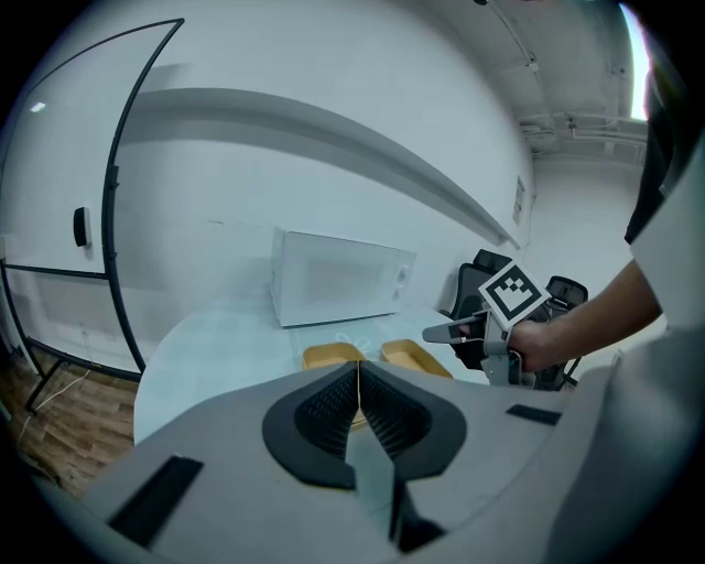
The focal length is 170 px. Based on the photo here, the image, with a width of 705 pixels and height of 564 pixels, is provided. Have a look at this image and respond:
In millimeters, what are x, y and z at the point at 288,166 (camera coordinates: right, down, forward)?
(-283, -490, 609)

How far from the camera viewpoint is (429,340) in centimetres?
25.5

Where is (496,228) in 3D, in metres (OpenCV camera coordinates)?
(1.542, -0.560, 1.434)

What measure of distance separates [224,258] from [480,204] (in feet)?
5.441

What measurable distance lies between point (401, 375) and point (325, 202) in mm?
785

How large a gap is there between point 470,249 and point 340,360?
5.309 feet

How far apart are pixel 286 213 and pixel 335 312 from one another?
0.498 meters

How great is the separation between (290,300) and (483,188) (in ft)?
4.918

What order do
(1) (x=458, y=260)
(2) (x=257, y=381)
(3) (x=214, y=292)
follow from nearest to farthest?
(2) (x=257, y=381) → (3) (x=214, y=292) → (1) (x=458, y=260)

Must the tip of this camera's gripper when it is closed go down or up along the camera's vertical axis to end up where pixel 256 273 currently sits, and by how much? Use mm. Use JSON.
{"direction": "up", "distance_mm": 83}

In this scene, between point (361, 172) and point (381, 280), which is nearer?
point (381, 280)

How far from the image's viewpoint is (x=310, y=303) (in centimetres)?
42.4

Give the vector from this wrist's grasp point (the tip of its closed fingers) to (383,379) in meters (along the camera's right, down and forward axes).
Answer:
(0.008, 0.001, -0.028)

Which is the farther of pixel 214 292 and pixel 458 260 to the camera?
pixel 458 260

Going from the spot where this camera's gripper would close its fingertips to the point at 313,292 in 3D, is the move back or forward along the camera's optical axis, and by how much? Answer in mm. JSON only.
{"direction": "forward", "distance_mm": 308}

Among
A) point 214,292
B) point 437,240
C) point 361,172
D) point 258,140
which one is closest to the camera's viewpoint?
point 258,140

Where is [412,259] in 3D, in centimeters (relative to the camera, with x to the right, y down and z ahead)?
(21.0, -7.5, 57.3)

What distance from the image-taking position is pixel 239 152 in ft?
1.649

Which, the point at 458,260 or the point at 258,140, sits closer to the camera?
the point at 258,140

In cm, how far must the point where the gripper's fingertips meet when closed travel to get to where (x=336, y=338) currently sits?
34.3

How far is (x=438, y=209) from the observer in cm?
104.4

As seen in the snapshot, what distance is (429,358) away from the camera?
357mm

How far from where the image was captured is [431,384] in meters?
0.072

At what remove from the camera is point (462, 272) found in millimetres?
1217

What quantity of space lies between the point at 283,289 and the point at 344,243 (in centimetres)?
18.6

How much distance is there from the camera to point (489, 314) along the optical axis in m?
0.169

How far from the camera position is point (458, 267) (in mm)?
1368
